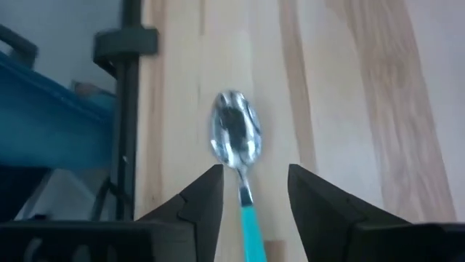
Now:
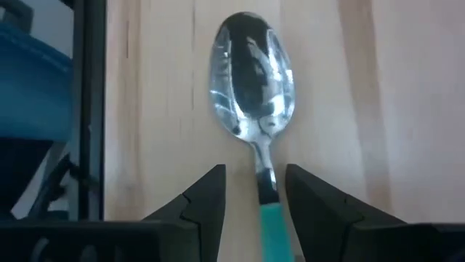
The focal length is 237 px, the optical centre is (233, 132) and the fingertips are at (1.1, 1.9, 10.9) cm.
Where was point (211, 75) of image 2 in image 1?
[209, 126]
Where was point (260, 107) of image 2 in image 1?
[240, 147]
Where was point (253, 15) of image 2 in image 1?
[237, 93]
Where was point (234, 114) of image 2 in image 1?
[225, 151]
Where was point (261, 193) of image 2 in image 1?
[243, 200]
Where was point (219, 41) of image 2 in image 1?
[216, 107]
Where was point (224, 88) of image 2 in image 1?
[218, 135]
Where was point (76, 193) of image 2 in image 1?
[115, 205]
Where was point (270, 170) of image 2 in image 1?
[247, 187]
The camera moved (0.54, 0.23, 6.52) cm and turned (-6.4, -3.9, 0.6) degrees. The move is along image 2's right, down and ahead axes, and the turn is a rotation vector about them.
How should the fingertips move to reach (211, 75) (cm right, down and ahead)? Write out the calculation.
Same point in image 1: (209, 126)
Lens distortion: small
Corrected for the turn = (209, 126) rotated by (6.4, 3.9, -0.6) degrees = (225, 100)
Parallax in y = 100 − 75 = 25 px
Pixels from centre = 100 − 132 = -32 px
Depth = (focal length × move down − pixels from centre × move ahead) / parallax = (237 × 0.23 − (-32) × 6.52) / 25 = (54.51 − (-208.64)) / 25 = 263.15 / 25 = 10.5 cm
Right of the camera = (x − centre x) × depth / focal length = (211 − 233) × 10.5 / 237 = -1.0 cm
Down from the camera = (y − centre y) × depth / focal length = (75 − 132) × 10.5 / 237 = -2.5 cm
Offset = (right, down, depth) − fingertips = (-1.0, -2.5, 10.5) − (1.1, 1.9, 10.9) = (-2.1, -4.4, -0.4) cm
Is that point where the fingertips would close? no
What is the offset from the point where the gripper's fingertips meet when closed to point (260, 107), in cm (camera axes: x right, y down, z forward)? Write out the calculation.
Same point in image 1: (240, 147)
Lens distortion: small
Corrected for the turn = (240, 147) rotated by (6.4, 3.9, -0.6) degrees = (256, 120)
Parallax in y = 120 − 107 = 13 px
Pixels from centre = 120 − 132 = -12 px
Depth = (focal length × move down − pixels from centre × move ahead) / parallax = (237 × 0.23 − (-12) × 6.52) / 13 = (54.51 − (-78.24)) / 13 = 132.75 / 13 = 10.2 cm
Right of the camera = (x − centre x) × depth / focal length = (260 − 233) × 10.2 / 237 = 1.2 cm
Down from the camera = (y − centre y) × depth / focal length = (107 − 132) × 10.2 / 237 = -1.1 cm
Offset = (right, down, depth) − fingertips = (1.2, -1.1, 10.2) − (1.1, 1.9, 10.9) = (0.1, -3.0, -0.7) cm
Is that point where the fingertips would close? no
